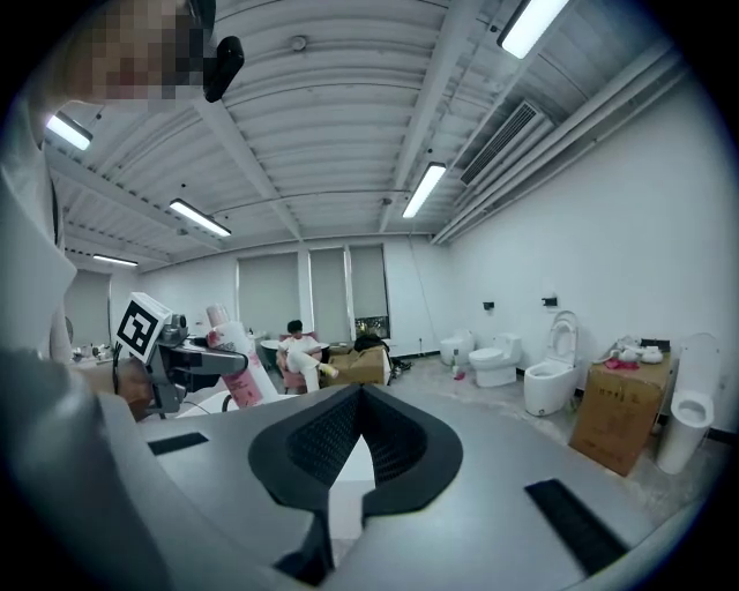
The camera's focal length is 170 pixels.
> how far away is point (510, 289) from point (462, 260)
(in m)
1.29 m.
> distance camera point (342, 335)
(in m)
3.52 m.
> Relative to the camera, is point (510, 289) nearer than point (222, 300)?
Yes.
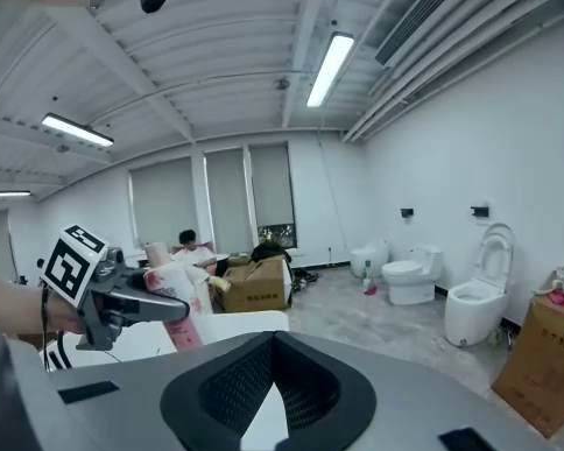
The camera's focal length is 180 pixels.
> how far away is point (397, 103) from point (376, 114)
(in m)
0.42 m.
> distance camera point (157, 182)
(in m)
3.03 m.
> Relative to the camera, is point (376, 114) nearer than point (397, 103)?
No.
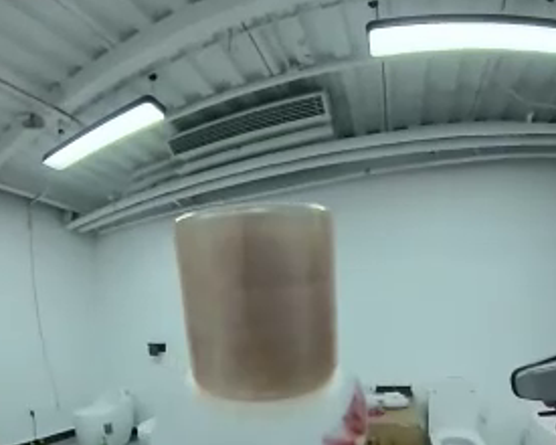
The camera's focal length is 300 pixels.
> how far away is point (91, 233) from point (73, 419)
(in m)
2.25 m.
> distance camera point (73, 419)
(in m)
2.10 m.
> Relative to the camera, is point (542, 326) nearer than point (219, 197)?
Yes.
